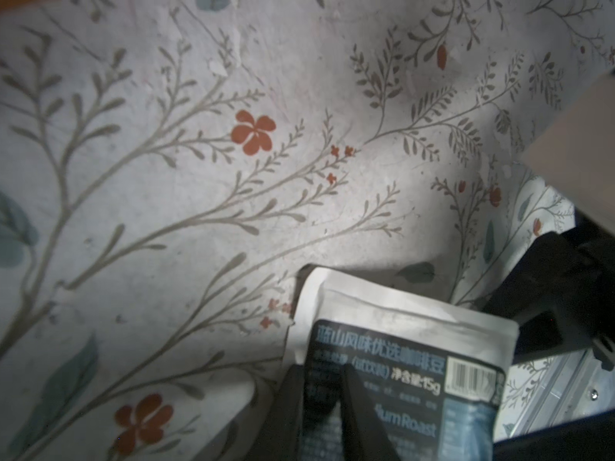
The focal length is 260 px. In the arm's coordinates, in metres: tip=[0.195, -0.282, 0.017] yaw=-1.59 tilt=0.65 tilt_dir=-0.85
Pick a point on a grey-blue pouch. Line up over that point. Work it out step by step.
Grey-blue pouch: at (410, 359)
Going straight down, the gripper lands at: (319, 375)
Gap right in the image ≈ 0.027 m
Gap up in the image ≈ 0.008 m
Image right, in the arm's axes = (cos(yaw), sin(yaw)) = (cos(-1.59), sin(-1.59)) = (-0.019, -1.000)
Image up, in the arm's axes = (-sin(yaw), cos(yaw)) = (1.000, -0.019)
Move = gap right * image right + gap up * image up = 0.027 * (-0.019, -1.000) + 0.008 * (1.000, -0.019) = (0.007, -0.027) m
New position = tip + move = (0.195, -0.282) + (0.007, -0.027) = (0.202, -0.309) m
Length of the move = sqrt(0.007^2 + (-0.027)^2) = 0.028 m
Lined up before moving (within 0.02 m)? 0.028 >= 0.02, so no
